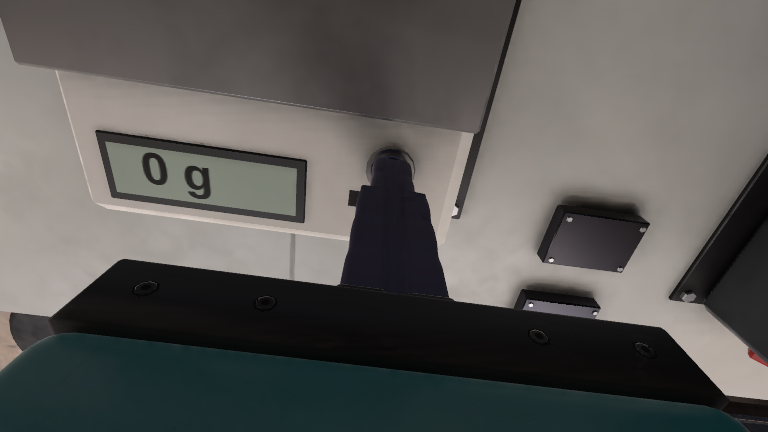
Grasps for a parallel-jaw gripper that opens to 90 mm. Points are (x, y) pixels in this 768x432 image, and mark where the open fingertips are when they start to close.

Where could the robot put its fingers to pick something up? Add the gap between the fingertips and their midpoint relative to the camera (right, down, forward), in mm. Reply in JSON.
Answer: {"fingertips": [[571, 269], [606, 199]], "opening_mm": 78, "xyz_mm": [193, 19, 328]}

